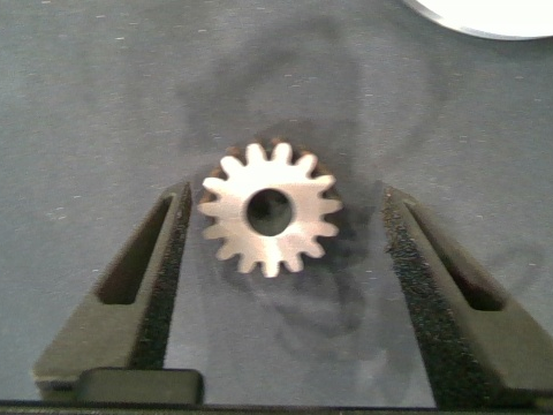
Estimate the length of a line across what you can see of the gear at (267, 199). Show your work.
Actual size ≈ 3.7 cm
Edge pixels: (255, 143), (282, 262)
Size in pixels = √((282 - 255)² + (262 - 143)²) = 122 px
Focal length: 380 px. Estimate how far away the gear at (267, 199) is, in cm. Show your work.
Depth = focal length × actual size / size in pixels = 380 × 3.7 / 122 = 11.5 cm
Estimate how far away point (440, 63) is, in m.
0.123
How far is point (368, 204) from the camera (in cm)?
13.6
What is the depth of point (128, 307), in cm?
7.5
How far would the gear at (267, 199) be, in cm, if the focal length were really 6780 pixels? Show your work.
Depth = focal length × actual size / size in pixels = 6780 × 3.7 / 122 = 205.6 cm
